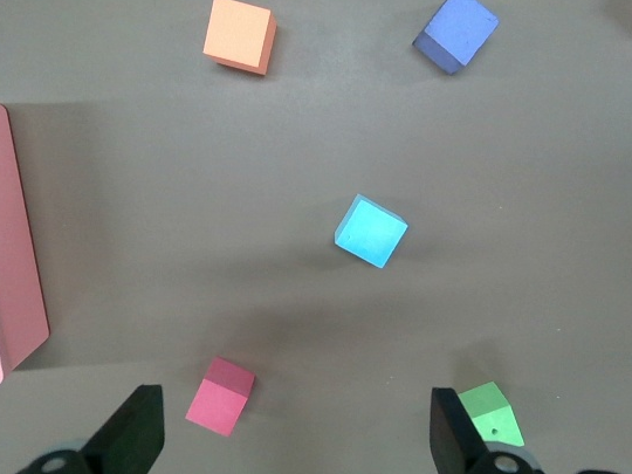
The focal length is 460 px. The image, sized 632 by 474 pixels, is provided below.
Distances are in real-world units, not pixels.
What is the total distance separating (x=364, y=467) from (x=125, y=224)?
18.17 inches

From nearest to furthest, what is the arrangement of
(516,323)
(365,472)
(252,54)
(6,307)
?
(252,54), (6,307), (516,323), (365,472)

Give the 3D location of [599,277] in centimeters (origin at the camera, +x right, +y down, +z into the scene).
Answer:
(37.2, 5.4, 58.2)

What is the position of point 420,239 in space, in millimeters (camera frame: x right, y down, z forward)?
(133, 3, 574)

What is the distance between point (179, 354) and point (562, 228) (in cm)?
52.4

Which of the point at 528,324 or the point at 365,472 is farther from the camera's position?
the point at 365,472

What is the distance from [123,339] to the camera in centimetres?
60.5

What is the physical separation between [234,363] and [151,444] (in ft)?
1.568

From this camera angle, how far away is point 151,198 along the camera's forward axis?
56.8cm

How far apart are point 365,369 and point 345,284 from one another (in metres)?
0.121

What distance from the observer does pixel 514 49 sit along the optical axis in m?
0.529

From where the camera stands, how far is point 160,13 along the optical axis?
0.526 m

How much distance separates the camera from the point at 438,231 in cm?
57.2

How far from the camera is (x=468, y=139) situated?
550 millimetres

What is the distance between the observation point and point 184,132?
0.552 m

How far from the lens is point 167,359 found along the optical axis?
0.609 metres

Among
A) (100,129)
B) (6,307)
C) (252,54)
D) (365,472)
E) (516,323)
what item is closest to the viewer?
(252,54)

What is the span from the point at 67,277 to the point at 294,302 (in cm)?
29.3

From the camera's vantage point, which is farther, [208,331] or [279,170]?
[208,331]

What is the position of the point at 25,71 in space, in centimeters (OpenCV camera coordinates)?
(-34.6, -19.7, 54.0)

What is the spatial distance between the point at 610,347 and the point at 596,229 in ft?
0.539

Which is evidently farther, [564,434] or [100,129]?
[564,434]

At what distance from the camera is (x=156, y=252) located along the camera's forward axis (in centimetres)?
58.1
